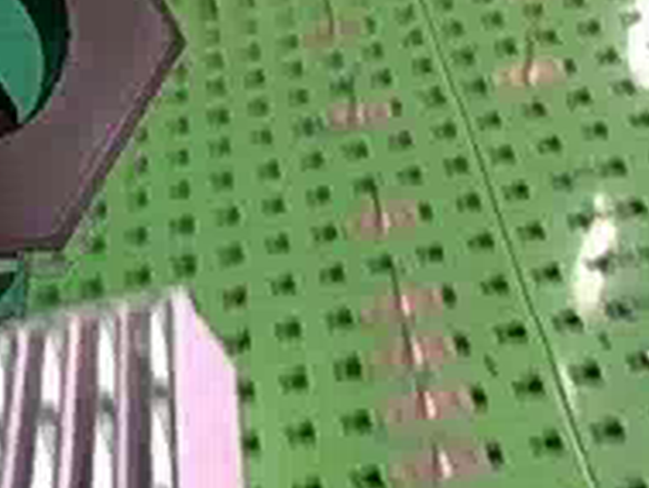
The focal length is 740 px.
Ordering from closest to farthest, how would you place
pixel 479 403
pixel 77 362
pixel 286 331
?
pixel 77 362 < pixel 479 403 < pixel 286 331

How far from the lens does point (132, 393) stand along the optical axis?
540 mm

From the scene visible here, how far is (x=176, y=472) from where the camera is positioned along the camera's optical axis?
50.1 centimetres

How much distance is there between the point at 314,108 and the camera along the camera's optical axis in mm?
859

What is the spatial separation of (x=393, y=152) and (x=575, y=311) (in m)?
0.255

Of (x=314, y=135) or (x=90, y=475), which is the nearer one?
(x=90, y=475)

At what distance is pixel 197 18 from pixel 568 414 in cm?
68.7

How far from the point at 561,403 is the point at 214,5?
68.6 cm

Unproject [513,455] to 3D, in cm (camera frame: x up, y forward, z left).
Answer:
(-17.0, 61.6, -15.3)

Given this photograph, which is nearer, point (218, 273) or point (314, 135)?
point (218, 273)

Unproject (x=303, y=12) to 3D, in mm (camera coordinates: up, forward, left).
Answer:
(305, 954, 27)

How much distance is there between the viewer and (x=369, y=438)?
2.115 feet

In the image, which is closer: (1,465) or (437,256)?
(1,465)

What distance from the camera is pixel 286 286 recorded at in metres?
0.752

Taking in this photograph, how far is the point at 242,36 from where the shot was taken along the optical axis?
95.2 cm

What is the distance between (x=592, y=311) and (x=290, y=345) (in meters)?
0.275

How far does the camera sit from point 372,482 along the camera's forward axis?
637mm

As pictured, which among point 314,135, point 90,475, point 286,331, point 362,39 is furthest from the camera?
point 362,39

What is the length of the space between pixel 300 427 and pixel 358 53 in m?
0.461

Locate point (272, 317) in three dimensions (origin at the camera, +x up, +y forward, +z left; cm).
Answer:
(-7.0, 72.2, 5.0)

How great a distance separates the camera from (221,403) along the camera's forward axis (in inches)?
24.97

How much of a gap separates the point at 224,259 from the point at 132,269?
99 millimetres

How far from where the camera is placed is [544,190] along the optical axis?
74.5cm
